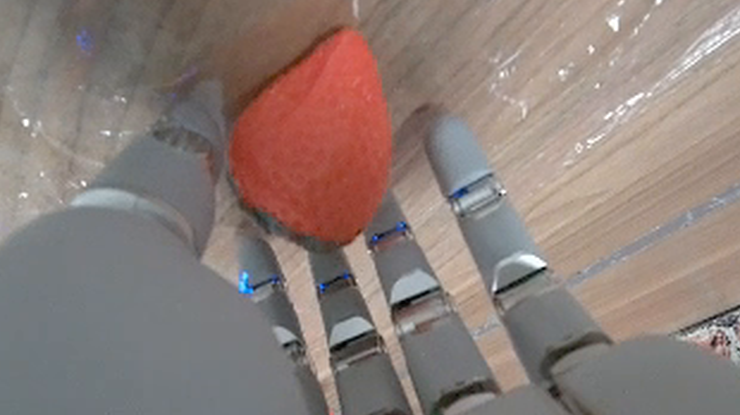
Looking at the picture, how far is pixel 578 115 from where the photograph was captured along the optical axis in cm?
19.8

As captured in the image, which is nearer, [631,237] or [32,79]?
[32,79]

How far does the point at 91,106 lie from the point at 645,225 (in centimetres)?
26.7

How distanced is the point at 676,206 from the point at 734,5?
0.126 metres

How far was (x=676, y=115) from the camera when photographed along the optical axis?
216 mm

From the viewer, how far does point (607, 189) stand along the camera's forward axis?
24.8 cm

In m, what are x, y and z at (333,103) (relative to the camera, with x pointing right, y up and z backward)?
(-0.009, 0.021, -0.125)

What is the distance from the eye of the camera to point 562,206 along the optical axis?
0.818 feet

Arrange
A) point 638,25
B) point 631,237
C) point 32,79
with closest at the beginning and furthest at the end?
point 32,79, point 638,25, point 631,237

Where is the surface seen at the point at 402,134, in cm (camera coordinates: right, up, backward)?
(0.9, 2.0, -17.9)

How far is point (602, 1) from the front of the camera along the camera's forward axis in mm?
160

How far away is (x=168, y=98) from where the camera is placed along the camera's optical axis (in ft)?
0.457

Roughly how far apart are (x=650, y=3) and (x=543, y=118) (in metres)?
0.041

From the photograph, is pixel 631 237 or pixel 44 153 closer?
pixel 44 153

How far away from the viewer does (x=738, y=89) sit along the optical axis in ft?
0.705

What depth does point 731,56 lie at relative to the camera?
0.646ft

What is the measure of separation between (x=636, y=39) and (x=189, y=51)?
0.130m
